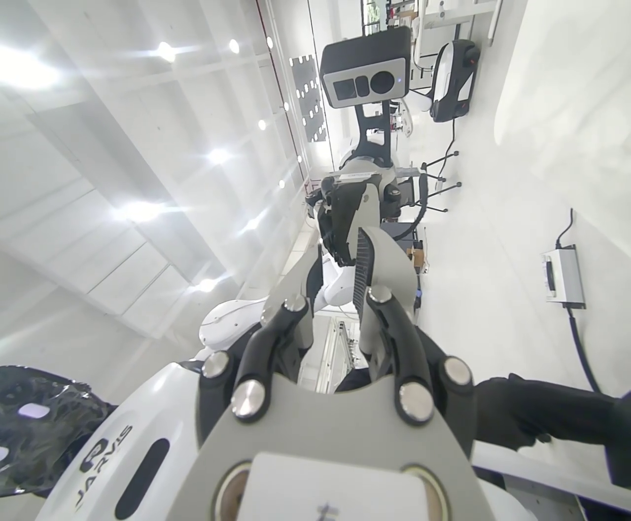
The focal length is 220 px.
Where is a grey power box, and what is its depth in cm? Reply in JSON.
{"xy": [564, 286], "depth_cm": 96.3}
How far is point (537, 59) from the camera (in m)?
0.28
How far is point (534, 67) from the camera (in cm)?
28.6
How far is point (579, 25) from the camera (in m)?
0.21
